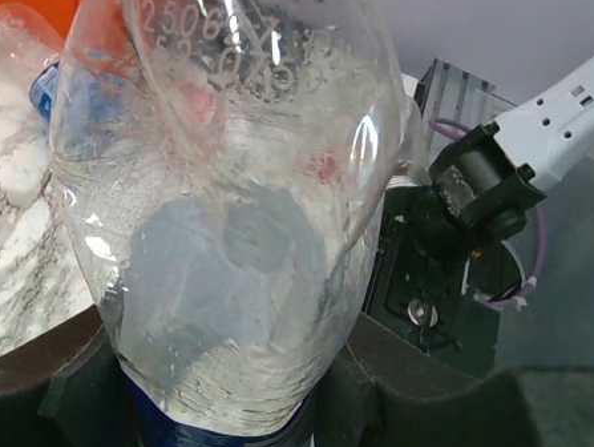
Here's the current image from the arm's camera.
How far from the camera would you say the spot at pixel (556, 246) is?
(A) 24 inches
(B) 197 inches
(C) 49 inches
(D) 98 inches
(A)
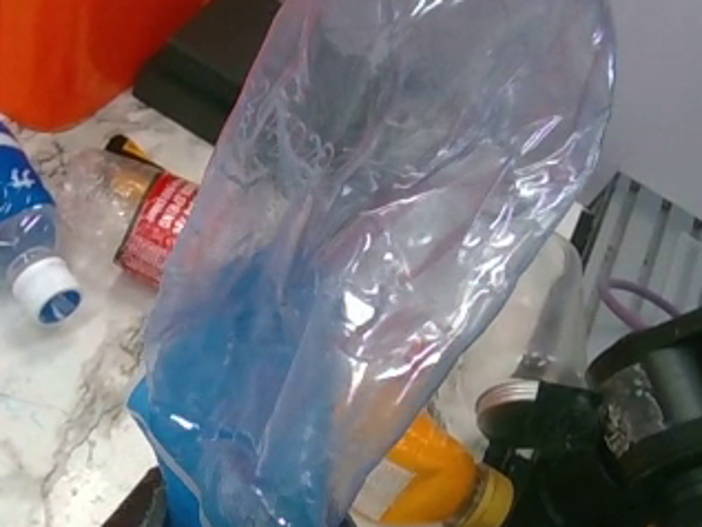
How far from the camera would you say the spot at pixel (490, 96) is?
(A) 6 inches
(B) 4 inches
(B)
